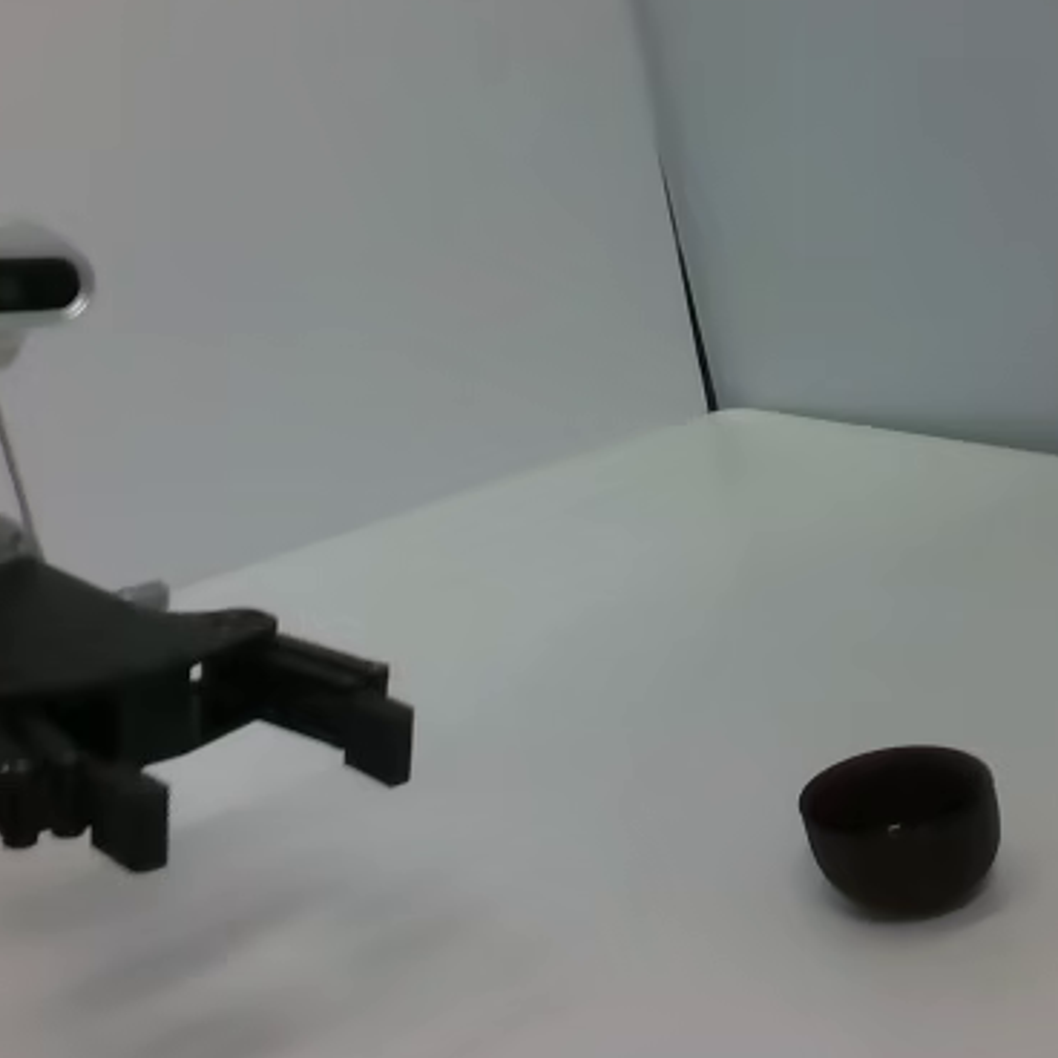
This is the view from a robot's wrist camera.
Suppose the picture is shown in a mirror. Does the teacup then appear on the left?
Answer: Yes
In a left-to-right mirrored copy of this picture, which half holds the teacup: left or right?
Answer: Left
